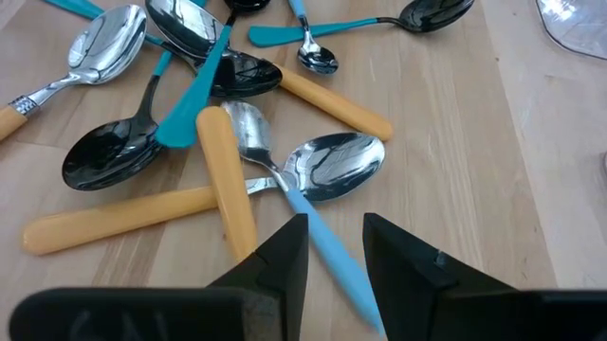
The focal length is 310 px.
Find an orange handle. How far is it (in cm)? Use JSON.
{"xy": [66, 230], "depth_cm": 15.3}
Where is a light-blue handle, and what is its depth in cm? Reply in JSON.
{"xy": [351, 276], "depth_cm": 16.3}
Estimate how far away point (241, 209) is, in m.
0.159
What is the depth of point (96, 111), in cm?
18.7
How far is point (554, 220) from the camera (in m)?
0.207
